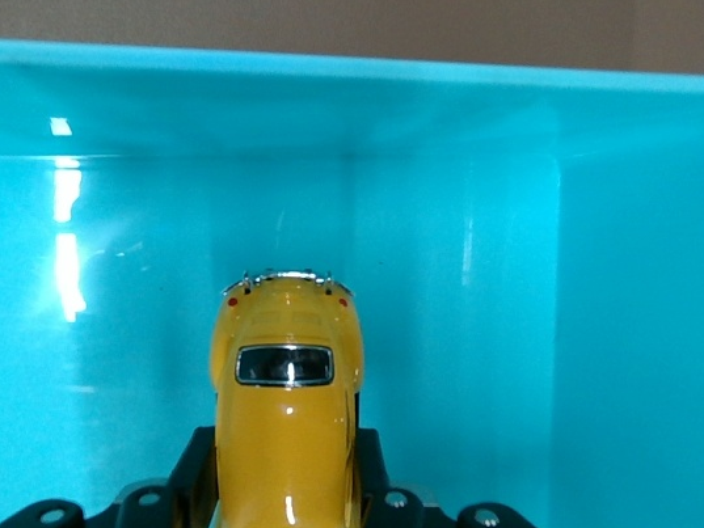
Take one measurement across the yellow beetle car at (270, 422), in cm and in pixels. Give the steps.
True size ~ 3.8 cm
Edge pixels: (216, 422), (355, 422)
Size in the image = 355 - 216 = 139 px
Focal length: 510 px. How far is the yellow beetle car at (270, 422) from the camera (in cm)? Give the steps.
Depth = focal length * true size / size in the image = 510 * 3.8 / 139 = 13.9 cm
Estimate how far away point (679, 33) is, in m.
0.248
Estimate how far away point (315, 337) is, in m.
0.139
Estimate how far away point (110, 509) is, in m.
0.121
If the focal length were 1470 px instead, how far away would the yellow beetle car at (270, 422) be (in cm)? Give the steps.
Depth = focal length * true size / size in the image = 1470 * 3.8 / 139 = 40.2 cm
